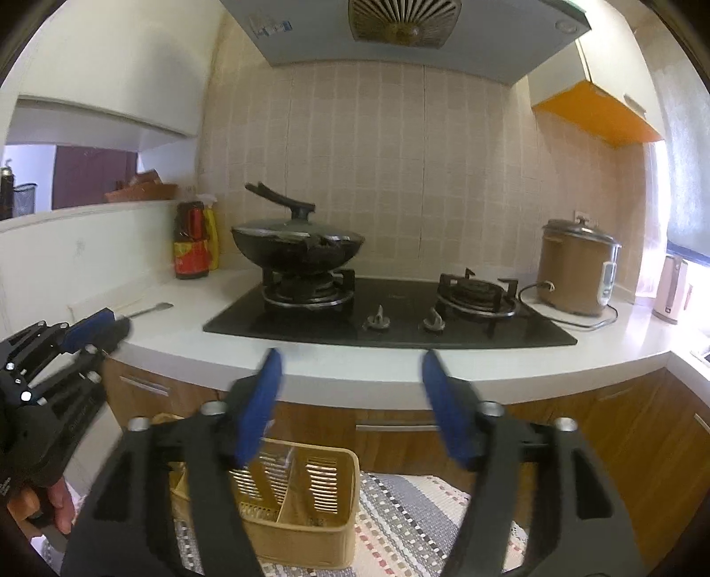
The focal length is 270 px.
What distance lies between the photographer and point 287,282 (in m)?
0.620

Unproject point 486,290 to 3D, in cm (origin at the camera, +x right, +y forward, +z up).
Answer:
(31.6, 59.6, -0.2)

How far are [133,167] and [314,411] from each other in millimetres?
1223

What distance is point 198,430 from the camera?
63mm

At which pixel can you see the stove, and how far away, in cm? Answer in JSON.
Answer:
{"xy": [399, 320], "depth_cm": 51.6}

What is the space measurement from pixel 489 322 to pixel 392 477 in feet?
1.187

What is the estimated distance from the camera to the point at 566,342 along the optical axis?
1.353 feet

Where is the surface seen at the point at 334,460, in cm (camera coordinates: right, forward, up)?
(-1.4, 17.9, -13.0)

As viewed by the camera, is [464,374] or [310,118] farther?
[310,118]

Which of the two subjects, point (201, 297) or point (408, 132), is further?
point (408, 132)

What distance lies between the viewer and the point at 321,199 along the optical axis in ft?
2.767

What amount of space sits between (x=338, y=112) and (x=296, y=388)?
82.2 centimetres

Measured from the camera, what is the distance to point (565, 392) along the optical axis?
0.333m

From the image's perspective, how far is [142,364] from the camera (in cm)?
35.9

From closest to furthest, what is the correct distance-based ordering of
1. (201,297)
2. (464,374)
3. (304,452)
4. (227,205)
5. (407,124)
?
(304,452) → (464,374) → (201,297) → (407,124) → (227,205)

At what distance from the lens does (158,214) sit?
658mm

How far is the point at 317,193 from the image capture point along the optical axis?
83.9 centimetres

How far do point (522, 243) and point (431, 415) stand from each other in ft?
2.549
